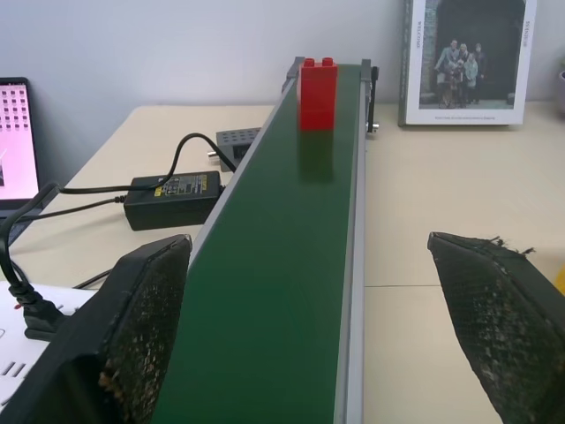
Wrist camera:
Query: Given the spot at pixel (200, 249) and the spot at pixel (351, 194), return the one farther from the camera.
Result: The spot at pixel (351, 194)
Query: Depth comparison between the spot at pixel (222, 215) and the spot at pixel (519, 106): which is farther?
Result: The spot at pixel (519, 106)
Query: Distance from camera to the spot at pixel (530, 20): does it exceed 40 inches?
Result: No
